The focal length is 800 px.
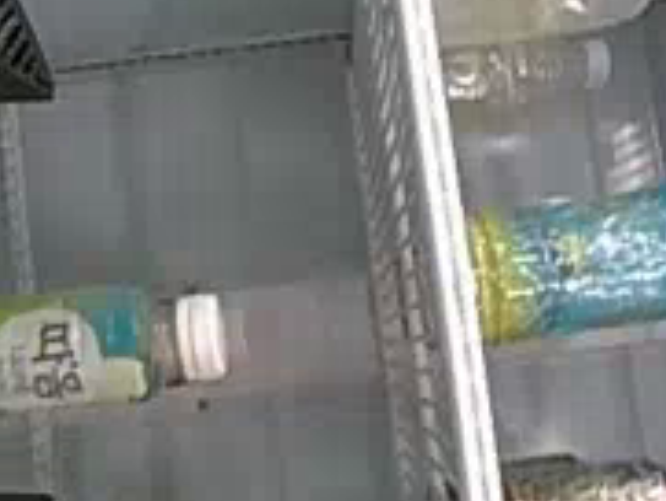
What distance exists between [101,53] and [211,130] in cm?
10.4

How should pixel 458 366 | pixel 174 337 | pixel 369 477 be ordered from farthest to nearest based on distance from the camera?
pixel 369 477 → pixel 174 337 → pixel 458 366

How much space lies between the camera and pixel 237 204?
2.179 feet

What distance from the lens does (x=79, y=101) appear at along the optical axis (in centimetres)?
66.4

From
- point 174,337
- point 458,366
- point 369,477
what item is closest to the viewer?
point 458,366

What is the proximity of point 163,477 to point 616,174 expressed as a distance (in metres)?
0.451

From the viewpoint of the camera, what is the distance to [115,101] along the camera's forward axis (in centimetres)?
66.6

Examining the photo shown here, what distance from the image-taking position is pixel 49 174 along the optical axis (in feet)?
2.170

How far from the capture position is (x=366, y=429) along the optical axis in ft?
2.102

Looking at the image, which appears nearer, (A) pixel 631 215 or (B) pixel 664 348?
(A) pixel 631 215

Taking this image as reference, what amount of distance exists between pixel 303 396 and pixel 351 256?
0.397ft

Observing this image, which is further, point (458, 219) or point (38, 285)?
point (38, 285)

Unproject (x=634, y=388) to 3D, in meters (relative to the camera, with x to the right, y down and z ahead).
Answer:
(0.249, 0.115, 0.655)

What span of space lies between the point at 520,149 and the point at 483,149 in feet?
0.103

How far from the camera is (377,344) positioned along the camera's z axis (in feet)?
2.091

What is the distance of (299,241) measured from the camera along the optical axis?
66.2cm

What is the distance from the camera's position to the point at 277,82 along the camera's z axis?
66.9cm

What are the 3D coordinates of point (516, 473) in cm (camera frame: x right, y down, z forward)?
(8.9, 10.8, 38.3)

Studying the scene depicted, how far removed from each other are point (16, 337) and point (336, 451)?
0.344m

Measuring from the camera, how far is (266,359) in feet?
2.093

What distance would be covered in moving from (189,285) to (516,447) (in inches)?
11.72

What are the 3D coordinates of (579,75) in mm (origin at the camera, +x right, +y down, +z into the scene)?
(156, -110, 513)

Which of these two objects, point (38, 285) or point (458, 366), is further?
point (38, 285)
